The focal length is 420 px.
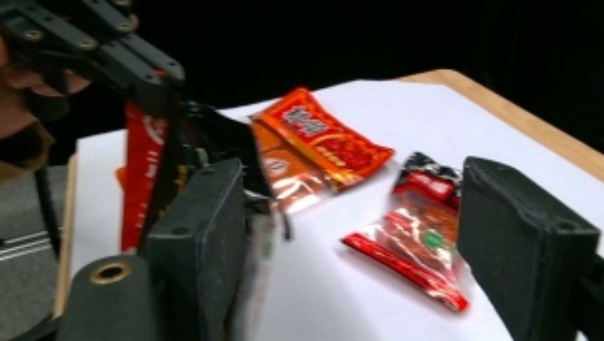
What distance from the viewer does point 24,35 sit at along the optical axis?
20.2cm

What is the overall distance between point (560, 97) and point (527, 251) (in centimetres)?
166.4

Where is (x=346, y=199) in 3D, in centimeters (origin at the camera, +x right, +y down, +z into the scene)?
(4.4, 2.9, 41.7)

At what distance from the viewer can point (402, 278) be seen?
338mm

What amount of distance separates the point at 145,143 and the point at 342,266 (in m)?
0.194

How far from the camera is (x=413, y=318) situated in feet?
1.010

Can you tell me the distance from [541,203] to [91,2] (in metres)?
0.237

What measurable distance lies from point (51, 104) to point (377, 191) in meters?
0.290

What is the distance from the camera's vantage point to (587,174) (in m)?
0.432

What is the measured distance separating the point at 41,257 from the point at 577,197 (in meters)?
1.389

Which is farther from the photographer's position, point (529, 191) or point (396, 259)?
point (396, 259)

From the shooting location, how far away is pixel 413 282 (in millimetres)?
320

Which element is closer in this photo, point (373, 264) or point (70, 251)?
point (373, 264)

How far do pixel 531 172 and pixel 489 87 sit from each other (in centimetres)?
121.6

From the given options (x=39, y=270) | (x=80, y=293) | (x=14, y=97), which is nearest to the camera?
(x=80, y=293)

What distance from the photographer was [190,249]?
0.068m

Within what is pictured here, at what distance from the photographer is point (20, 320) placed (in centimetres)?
111.5

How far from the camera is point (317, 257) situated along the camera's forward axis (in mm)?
360

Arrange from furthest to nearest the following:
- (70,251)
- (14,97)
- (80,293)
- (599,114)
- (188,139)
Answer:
(599,114), (70,251), (14,97), (188,139), (80,293)

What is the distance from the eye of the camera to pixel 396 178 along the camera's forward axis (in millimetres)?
442

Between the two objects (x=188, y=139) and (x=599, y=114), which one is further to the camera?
(x=599, y=114)

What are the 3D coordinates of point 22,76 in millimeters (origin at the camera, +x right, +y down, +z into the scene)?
(-163, -55, 248)

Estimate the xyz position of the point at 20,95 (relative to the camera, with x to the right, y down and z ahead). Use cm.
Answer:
(-19.2, -5.2, 29.0)
